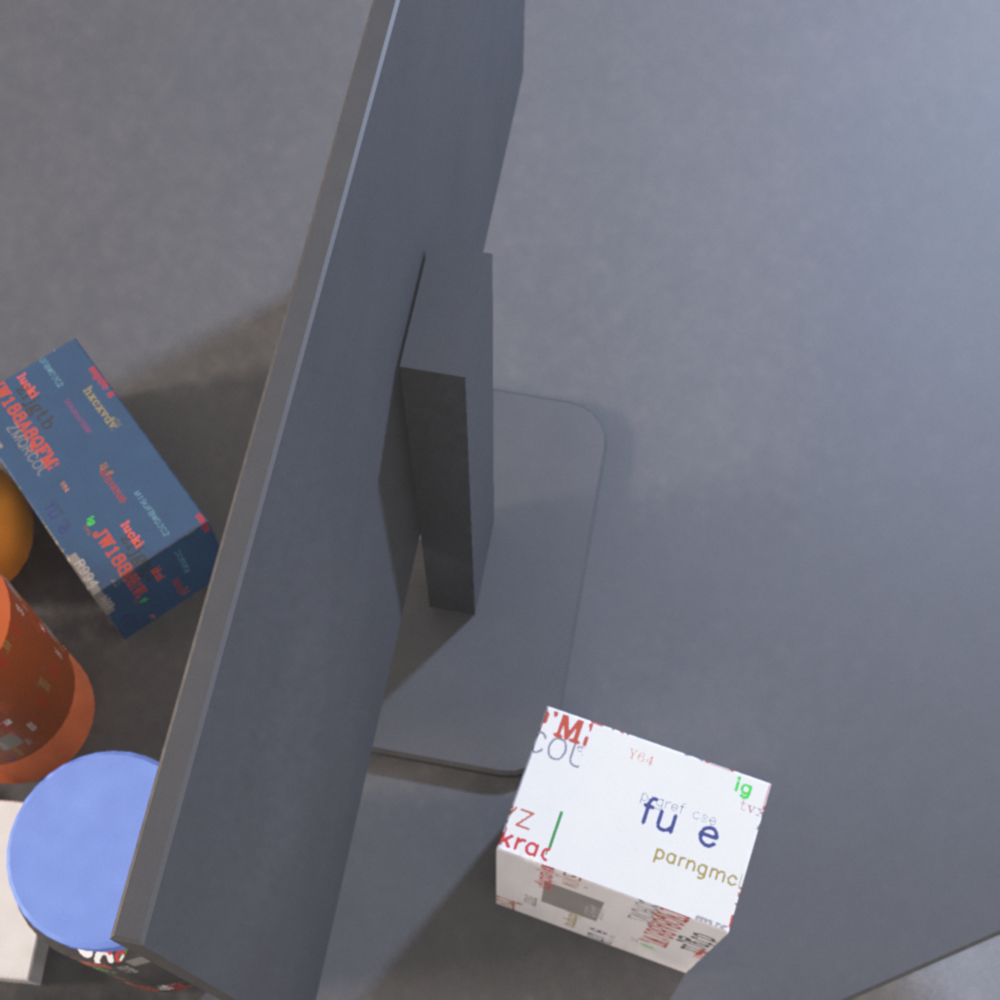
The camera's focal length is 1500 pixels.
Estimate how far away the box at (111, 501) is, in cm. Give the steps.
Physical size ≈ 14.9 cm
Edges: (22, 370), (180, 602)
Size in the image = √((180 - 22)² + (602 - 370)²) = 281 px
Depth = focal length × physical size / size in the image = 1500 × 14.9 / 281 = 79.5 cm
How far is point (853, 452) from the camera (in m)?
0.856
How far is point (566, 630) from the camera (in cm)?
80.3
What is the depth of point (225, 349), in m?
0.882
